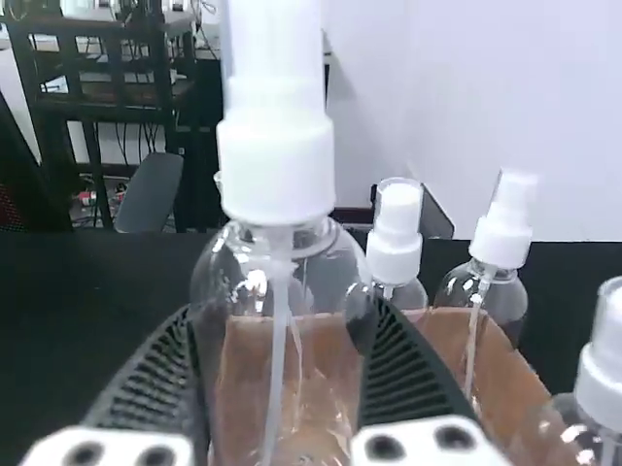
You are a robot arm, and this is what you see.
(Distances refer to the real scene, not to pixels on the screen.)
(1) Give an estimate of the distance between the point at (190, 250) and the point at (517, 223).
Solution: approximately 253 mm
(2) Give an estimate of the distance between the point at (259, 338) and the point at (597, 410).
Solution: approximately 100 mm
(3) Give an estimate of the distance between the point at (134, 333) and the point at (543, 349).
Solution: approximately 263 mm
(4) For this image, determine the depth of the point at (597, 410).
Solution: approximately 125 mm
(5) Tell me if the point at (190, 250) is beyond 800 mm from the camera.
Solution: no
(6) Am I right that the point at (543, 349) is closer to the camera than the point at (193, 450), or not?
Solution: no
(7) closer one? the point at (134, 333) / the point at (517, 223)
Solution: the point at (517, 223)
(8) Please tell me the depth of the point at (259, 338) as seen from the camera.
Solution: approximately 101 mm
